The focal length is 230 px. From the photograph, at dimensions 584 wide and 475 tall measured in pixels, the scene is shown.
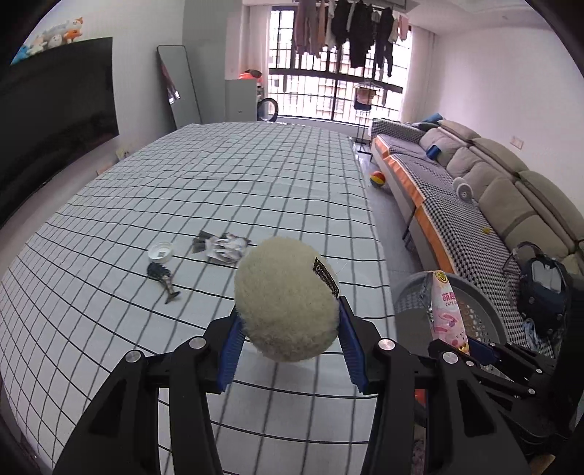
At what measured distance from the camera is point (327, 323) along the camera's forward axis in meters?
0.095

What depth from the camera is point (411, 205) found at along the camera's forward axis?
1.334 metres

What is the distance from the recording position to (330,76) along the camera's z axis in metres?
2.955

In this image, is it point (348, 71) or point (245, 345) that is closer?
point (245, 345)

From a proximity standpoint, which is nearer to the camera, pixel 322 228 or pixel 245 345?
pixel 245 345

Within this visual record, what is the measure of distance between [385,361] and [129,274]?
329 millimetres

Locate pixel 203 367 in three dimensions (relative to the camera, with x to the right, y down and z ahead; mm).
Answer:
(-31, 43, 66)

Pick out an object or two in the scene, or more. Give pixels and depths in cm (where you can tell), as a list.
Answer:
- black screen (54,121)
- packet (447,307): 16.3 cm
- basket (478,295): 29.5 cm
- crumpled wrapper (221,246): 28.2 cm
- coloured ball (377,179): 211.0 cm
- cream fuzzy ball (285,292): 9.4 cm

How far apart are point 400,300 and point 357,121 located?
12.839 feet

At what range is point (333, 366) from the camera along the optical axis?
0.644ft

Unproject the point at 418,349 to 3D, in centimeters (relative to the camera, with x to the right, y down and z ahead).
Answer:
(30.0, 24.8, 42.6)

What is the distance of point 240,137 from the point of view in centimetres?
73.8

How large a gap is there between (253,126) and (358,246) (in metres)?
0.826

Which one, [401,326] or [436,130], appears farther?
[436,130]

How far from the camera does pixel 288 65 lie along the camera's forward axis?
2881mm

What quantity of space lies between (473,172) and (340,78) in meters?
2.839

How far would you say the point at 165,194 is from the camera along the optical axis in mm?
422

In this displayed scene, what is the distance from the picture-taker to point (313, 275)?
10.3 cm
